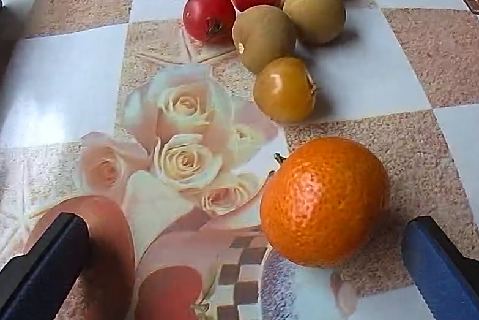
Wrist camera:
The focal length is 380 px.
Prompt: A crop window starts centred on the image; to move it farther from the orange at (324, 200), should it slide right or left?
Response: Left.

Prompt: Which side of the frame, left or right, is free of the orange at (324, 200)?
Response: Left.

